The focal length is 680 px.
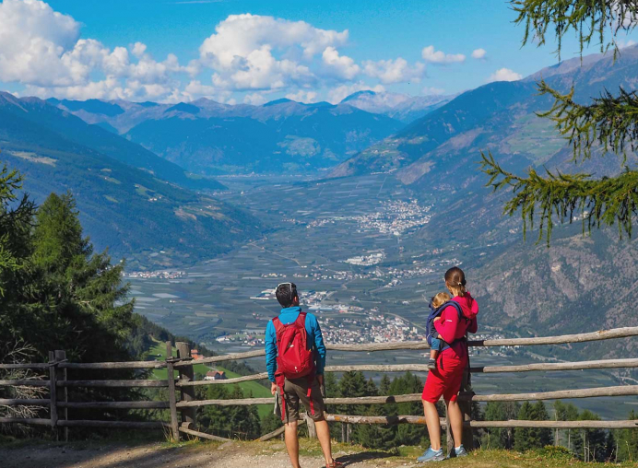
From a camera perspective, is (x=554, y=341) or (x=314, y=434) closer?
(x=554, y=341)

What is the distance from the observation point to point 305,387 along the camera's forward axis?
25.2ft

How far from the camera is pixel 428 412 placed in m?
7.78

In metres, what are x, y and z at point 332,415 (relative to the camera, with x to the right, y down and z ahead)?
(0.19, 2.62, 9.71)

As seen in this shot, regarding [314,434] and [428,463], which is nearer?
[428,463]

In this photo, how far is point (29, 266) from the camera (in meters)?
19.3

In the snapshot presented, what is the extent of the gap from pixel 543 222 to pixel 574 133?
119 cm

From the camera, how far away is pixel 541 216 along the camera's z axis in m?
8.49

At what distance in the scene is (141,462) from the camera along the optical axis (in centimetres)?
998

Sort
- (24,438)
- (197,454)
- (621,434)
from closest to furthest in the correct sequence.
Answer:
(197,454), (24,438), (621,434)

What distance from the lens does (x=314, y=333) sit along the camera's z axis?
24.9ft

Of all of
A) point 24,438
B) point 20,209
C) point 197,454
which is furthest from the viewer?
point 20,209

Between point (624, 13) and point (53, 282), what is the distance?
22.7 m

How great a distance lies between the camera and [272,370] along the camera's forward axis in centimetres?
771

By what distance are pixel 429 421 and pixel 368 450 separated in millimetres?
1863

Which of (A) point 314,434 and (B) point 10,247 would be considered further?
(B) point 10,247

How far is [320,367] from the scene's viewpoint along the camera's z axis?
7.66m

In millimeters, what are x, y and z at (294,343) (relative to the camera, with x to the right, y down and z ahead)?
(-268, 1200, 7415)

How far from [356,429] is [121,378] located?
1212 inches

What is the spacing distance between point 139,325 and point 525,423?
2506 centimetres

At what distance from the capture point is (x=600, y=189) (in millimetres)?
7946

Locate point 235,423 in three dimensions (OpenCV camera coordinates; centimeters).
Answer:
(-706, 1603, 5712)

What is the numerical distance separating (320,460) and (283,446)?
1.26m
